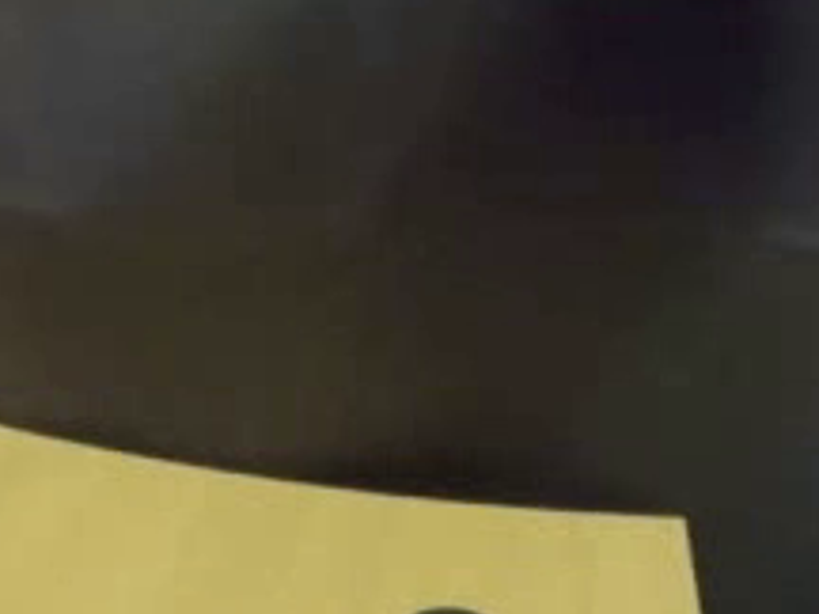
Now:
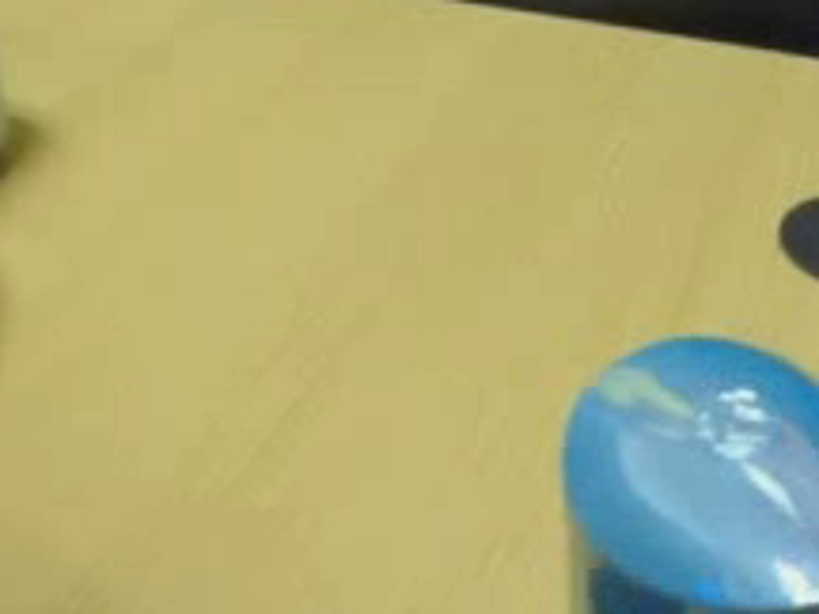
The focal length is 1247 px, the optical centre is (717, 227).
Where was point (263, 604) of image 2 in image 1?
out of view
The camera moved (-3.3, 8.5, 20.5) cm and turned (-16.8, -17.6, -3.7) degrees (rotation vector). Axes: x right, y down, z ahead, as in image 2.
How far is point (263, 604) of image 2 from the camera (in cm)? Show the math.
In image 1: out of view, so can't triangulate
Estimated depth ≈ 31.4 cm
